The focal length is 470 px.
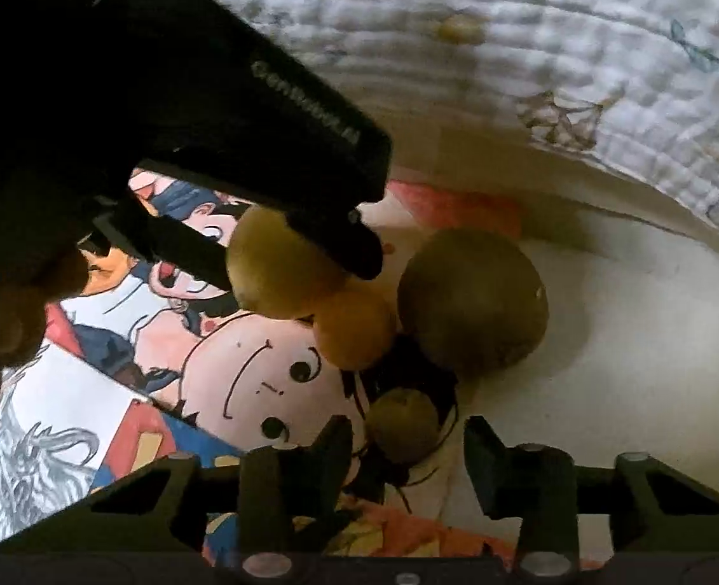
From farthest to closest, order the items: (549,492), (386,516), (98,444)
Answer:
(98,444) > (386,516) > (549,492)

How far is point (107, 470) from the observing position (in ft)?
0.58

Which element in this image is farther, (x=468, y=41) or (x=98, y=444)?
(x=98, y=444)

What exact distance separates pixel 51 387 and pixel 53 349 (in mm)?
25

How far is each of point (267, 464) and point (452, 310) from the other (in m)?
0.10

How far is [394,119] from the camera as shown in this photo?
0.20 m

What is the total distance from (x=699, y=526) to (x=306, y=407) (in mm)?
159

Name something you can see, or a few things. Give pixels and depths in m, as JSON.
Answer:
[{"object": "small brownish fruit", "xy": [406, 426], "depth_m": 0.163}, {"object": "kiwi", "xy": [473, 308], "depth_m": 0.166}, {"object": "lemon", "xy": [269, 276], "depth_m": 0.186}, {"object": "orange fruit", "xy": [355, 330], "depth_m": 0.182}]

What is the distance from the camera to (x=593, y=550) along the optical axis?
0.442 feet

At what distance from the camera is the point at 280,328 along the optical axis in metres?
0.22

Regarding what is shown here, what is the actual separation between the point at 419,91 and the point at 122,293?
0.18 m

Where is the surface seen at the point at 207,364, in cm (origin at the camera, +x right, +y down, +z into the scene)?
(-7.0, 3.2, 21.0)

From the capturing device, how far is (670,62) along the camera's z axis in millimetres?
120

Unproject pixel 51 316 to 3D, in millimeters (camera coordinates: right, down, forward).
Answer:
(-182, 11, 237)

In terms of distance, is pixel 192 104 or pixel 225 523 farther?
pixel 225 523

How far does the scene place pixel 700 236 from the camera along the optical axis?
0.18 m

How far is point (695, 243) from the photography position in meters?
0.19

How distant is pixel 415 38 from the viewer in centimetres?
16.0
